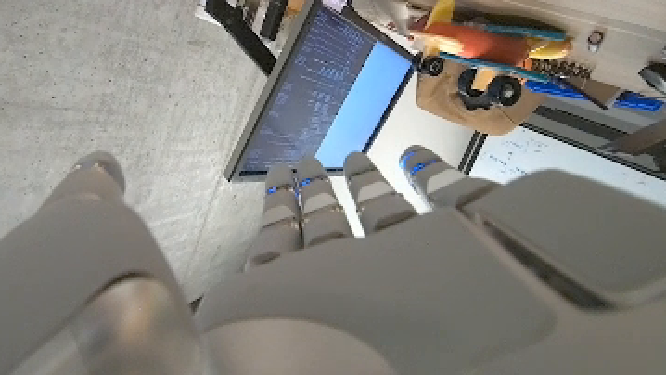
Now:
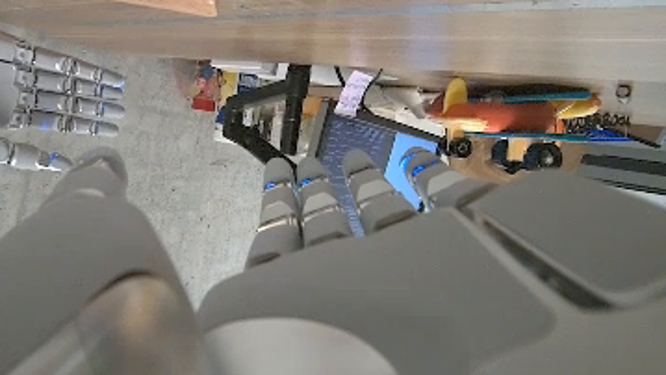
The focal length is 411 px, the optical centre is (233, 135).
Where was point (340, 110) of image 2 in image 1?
[327, 2]
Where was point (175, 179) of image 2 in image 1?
[149, 49]
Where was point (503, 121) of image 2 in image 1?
[479, 48]
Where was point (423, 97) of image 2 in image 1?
[410, 13]
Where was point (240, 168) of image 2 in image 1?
[216, 53]
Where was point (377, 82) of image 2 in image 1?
out of view
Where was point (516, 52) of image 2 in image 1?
out of view
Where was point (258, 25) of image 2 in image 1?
out of view
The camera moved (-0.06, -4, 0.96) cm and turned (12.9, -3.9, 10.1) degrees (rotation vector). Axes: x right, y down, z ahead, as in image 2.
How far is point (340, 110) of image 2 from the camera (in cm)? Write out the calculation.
Match in image 1: (327, 2)
Lens distortion: small, but non-square pixels can throw off triangulation
Depth ≈ 74.3 cm
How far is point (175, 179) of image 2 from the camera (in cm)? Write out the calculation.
Match in image 1: (149, 49)
Lens distortion: small, but non-square pixels can throw off triangulation
Depth ≈ 134.5 cm
